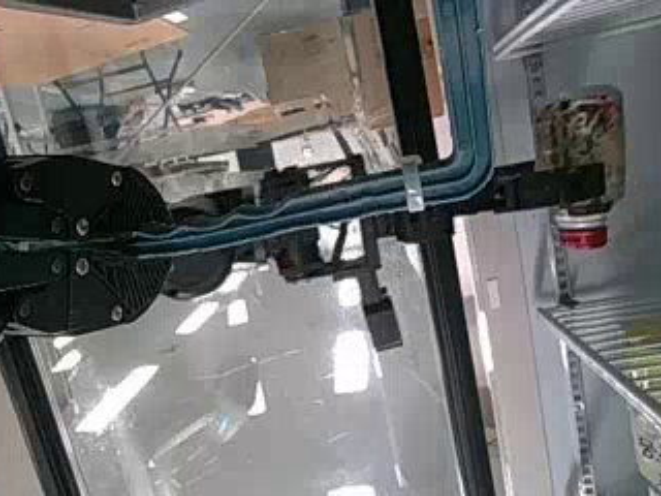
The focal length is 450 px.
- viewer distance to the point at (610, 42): 0.47 m.
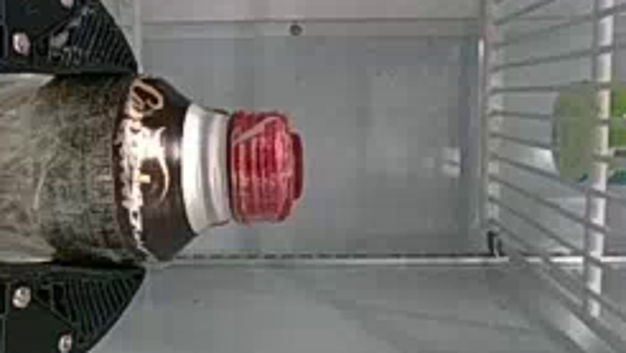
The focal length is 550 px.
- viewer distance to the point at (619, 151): 0.27 m.
